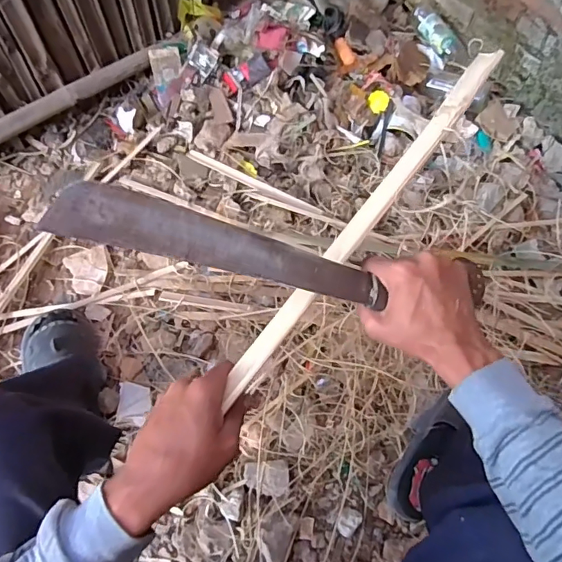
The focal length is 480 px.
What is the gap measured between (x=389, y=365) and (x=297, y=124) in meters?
0.613

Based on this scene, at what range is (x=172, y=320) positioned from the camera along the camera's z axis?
3.378 feet

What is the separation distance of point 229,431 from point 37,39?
106.9cm

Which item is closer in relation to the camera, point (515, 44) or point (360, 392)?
point (360, 392)

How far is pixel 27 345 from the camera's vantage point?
37.19 inches

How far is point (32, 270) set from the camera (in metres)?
1.080

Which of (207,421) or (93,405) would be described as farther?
(93,405)

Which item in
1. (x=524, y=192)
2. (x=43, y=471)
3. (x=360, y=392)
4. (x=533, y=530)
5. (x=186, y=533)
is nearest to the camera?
(x=533, y=530)

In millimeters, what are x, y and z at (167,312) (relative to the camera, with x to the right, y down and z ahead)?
(-242, 67, 1031)

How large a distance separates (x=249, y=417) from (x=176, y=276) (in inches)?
13.47

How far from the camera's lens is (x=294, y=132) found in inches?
45.95

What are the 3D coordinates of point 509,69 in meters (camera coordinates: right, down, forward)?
(0.587, -0.544, 1.239)

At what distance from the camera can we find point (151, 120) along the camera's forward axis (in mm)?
1242

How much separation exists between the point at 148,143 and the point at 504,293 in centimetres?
91.9

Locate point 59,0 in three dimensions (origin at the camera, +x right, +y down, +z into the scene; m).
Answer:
(-0.482, -0.612, 1.050)

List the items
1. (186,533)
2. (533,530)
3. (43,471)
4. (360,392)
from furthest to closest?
(360,392), (186,533), (43,471), (533,530)

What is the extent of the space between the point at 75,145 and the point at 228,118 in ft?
1.296

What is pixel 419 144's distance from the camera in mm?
464

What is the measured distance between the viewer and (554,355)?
1.004 metres

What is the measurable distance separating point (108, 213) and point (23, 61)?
0.973 m

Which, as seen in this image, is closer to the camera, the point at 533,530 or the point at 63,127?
the point at 533,530

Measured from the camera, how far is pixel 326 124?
47.53 inches

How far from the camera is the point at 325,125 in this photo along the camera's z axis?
1207 millimetres
